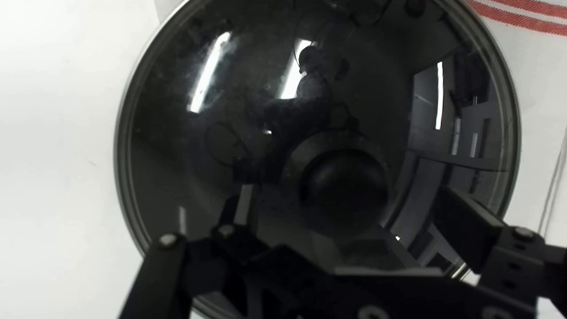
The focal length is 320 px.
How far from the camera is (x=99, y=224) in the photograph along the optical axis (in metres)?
0.306

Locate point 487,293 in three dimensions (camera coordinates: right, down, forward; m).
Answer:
(0.050, 0.033, 0.080)

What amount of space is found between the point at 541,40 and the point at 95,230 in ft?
1.479

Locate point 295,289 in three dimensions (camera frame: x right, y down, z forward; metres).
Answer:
(0.003, 0.033, 0.083)

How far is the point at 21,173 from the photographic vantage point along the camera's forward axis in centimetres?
29.1

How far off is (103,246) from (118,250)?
1.4cm

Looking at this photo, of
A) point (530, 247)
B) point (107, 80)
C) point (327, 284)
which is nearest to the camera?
point (327, 284)

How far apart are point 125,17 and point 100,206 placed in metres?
0.170

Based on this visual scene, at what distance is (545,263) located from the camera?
0.111 metres

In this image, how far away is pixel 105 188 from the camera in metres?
0.299

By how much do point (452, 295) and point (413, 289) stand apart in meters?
0.010

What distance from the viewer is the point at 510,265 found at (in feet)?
0.303

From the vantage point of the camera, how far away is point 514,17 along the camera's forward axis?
29.1 centimetres

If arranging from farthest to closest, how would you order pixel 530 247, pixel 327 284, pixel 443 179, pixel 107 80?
pixel 107 80, pixel 443 179, pixel 530 247, pixel 327 284

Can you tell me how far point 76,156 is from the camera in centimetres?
29.1

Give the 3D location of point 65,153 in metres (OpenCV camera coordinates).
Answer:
(-0.195, -0.006, 0.290)

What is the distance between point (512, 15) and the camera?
0.290m

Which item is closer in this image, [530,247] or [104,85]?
[530,247]

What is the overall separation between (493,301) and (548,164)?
0.342 m

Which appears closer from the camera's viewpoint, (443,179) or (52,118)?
(443,179)

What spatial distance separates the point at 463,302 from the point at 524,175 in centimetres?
32.1

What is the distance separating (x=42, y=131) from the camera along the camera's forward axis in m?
0.285

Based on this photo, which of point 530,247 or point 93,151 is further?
point 93,151
